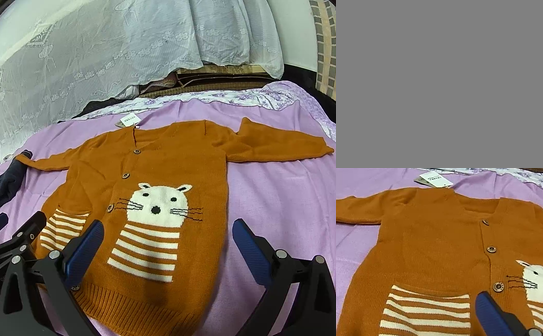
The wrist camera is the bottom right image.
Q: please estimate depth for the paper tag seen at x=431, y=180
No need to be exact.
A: 44 centimeters.
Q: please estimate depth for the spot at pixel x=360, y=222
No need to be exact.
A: 28 centimeters.
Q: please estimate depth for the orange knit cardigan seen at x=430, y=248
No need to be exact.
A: 24 centimeters.
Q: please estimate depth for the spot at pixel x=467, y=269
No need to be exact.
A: 22 centimeters.
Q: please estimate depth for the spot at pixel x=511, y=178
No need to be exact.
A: 44 centimeters.
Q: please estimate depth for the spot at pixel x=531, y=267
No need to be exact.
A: 22 centimeters.
